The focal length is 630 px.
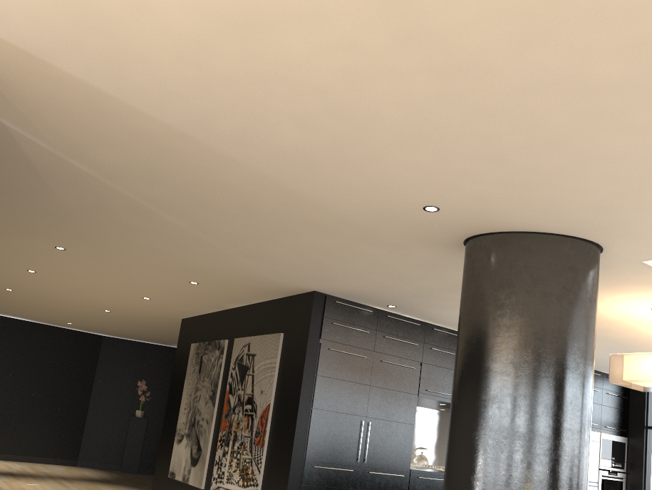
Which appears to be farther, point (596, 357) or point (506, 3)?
point (596, 357)

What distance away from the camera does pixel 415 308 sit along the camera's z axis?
22.2 feet

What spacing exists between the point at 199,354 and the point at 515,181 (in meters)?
6.08

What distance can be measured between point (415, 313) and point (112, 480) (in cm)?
706

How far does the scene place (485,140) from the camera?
3074 mm

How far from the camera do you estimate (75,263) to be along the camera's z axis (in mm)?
6849

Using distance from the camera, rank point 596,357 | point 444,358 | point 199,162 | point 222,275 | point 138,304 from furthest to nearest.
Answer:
point 138,304
point 596,357
point 444,358
point 222,275
point 199,162

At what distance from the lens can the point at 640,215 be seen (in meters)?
3.66

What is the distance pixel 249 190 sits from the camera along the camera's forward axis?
411 centimetres

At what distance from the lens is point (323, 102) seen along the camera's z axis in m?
2.94

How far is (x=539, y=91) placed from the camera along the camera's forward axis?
264 cm

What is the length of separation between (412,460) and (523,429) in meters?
4.31

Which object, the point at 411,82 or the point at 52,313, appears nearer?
the point at 411,82

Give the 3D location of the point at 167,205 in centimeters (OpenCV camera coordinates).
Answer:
(-114, -28, 459)

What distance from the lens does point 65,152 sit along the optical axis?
392 cm

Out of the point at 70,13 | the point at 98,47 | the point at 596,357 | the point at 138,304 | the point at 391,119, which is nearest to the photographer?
the point at 70,13

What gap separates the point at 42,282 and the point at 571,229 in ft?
22.2

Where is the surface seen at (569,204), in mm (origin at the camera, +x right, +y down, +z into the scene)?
(1392, -228, 3647)

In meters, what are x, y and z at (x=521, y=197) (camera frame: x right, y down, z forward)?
(1.12, -0.26, 3.65)

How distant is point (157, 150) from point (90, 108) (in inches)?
18.9

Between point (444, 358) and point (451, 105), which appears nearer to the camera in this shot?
point (451, 105)

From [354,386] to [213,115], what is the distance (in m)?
4.12

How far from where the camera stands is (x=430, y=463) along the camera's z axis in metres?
7.91
